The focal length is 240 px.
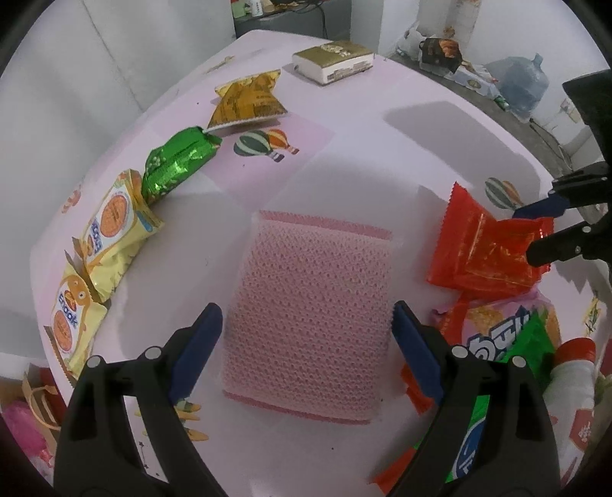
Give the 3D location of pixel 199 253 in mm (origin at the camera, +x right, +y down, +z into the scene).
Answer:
(-74, 7, 150)

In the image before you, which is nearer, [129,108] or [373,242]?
[373,242]

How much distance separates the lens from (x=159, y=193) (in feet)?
0.512

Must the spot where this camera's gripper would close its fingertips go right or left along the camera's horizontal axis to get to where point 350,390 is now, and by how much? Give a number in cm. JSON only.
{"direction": "right", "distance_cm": 2.1}

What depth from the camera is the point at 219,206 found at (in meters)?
0.161

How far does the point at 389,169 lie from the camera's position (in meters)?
0.163

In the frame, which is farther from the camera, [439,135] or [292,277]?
[439,135]

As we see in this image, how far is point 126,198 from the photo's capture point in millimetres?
147

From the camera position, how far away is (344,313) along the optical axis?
0.109 metres

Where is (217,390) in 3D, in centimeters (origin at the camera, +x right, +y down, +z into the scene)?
(-5.6, 9.2, 11.8)

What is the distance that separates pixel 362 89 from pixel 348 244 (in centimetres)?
18.1

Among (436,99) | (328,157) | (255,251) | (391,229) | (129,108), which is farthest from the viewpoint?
(129,108)

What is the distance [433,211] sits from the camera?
149 millimetres

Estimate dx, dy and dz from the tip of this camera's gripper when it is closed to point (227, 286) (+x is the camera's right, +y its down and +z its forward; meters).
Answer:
(-0.050, -0.007, 0.010)

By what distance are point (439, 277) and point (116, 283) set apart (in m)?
0.228

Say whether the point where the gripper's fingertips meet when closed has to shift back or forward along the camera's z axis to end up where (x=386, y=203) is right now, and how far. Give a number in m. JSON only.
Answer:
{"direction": "forward", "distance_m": 0.023}

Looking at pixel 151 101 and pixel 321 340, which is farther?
pixel 151 101

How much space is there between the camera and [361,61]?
195mm

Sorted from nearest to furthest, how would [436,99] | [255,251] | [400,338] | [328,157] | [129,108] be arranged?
[400,338] < [255,251] < [328,157] < [436,99] < [129,108]

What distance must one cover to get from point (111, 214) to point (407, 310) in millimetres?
219

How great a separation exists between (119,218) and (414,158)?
0.239m

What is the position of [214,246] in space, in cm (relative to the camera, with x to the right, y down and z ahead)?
(-6.2, 0.2, 15.0)

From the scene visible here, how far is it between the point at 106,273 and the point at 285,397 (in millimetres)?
155

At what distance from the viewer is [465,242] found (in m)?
0.122

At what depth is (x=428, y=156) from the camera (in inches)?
6.53

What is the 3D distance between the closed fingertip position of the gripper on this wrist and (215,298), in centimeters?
5.8

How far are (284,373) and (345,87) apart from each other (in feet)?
0.827
